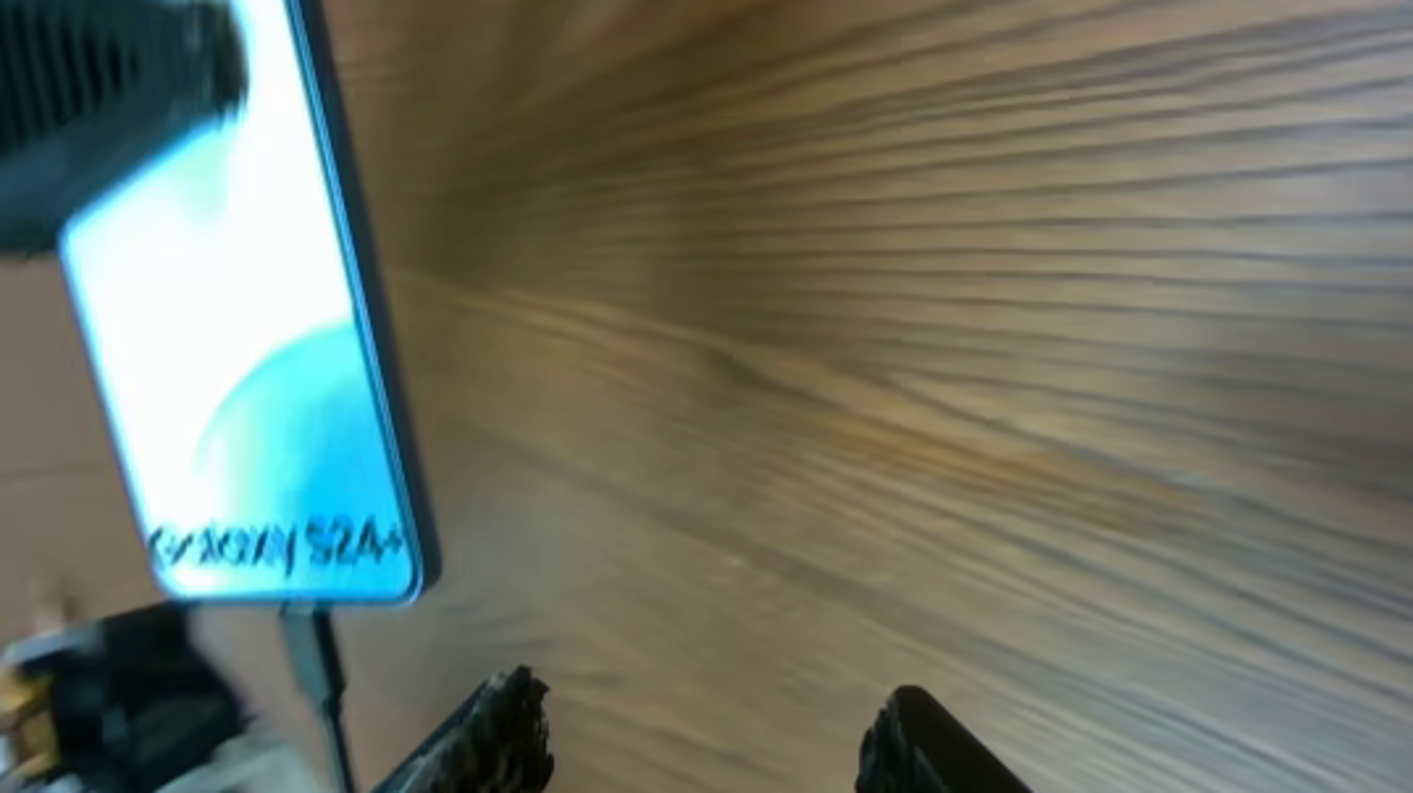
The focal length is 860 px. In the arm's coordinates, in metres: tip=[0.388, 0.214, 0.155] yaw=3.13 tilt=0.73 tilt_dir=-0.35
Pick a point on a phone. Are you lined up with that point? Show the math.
Phone: at (216, 256)
Going straight down, the gripper lands at: (1143, 453)
Offset right in the image ≈ -0.120 m
Offset up in the image ≈ 0.050 m
Image right, in the arm's axes = (cos(yaw), sin(yaw)) = (cos(3.13), sin(3.13)) = (-1.000, 0.012)
Image up, in the arm's axes = (-sin(yaw), cos(yaw)) = (-0.012, -1.000)
Move = offset right * image right + offset up * image up = -0.120 * (-1.000, 0.012) + 0.050 * (-0.012, -1.000) = (0.119, -0.051) m
Goal = tip + move = (0.388, 0.214) + (0.119, -0.051) = (0.507, 0.163) m
Length of the move = sqrt(0.119^2 + (-0.051)^2) = 0.129 m
Lined up (within 0.02 m)? 0.129 >= 0.02, so no
